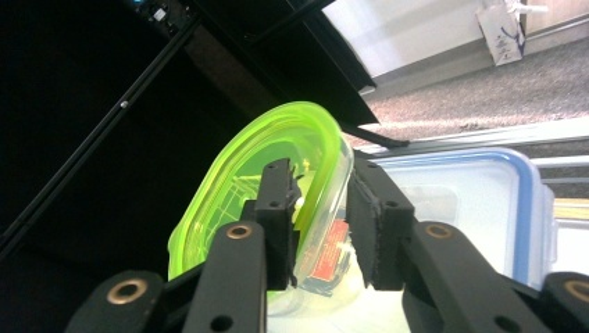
Point (x=70, y=131) has a depth from the camera of 0.95 m.
Judging by eye, point (x=242, y=68) is 1.38 m from the camera.
The distance between the lens and point (x=397, y=18) is 1.50 m.
The scene depth at point (x=439, y=53) is 1.55 m.
The camera sees point (x=336, y=17) at a depth of 1.66 m.
The range from the camera to point (x=459, y=61) is 1.50 m.
